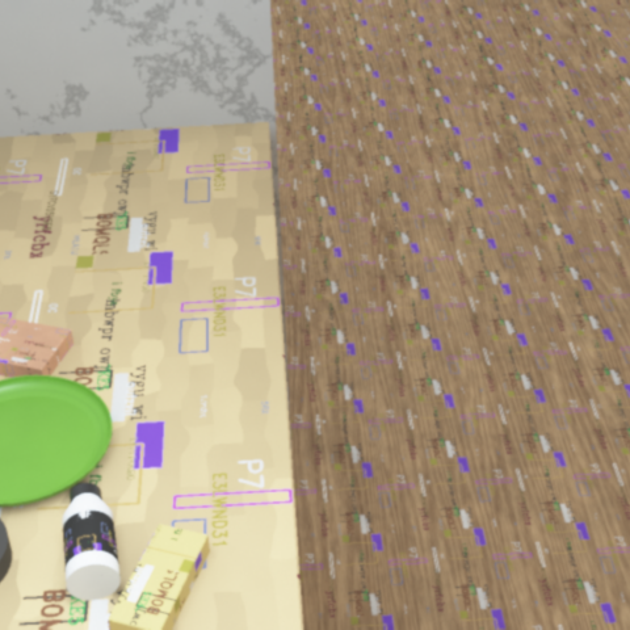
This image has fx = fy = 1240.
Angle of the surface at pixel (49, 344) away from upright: 89 deg
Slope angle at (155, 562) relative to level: 0 deg
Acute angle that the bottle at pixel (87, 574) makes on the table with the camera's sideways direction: 78 deg
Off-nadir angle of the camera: 53 deg
